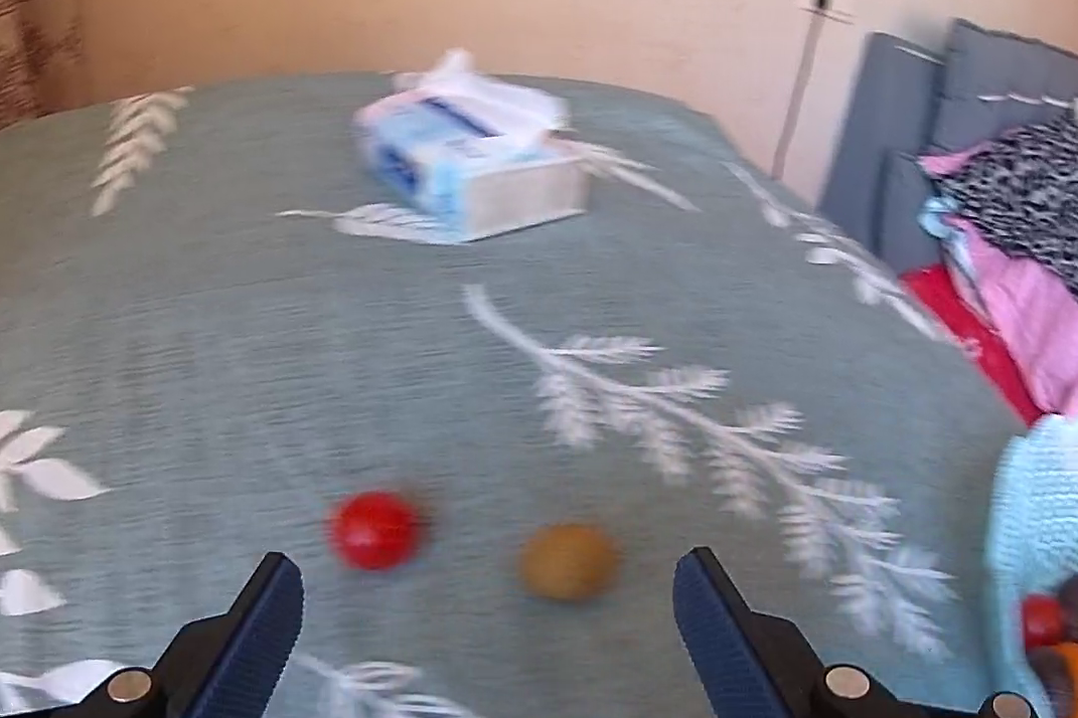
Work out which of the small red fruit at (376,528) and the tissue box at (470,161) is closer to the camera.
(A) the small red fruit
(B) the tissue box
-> A
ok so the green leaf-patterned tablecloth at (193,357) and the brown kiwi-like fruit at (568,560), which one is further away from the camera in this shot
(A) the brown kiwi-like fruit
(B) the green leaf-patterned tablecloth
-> B
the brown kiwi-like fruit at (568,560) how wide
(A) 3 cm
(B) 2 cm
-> A
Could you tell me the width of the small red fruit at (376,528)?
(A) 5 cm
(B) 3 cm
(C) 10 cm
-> B
